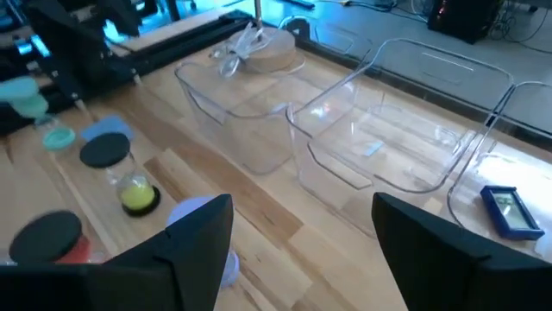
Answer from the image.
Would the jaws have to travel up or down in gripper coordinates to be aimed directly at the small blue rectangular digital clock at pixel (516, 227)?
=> down
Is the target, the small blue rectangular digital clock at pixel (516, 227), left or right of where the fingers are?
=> right
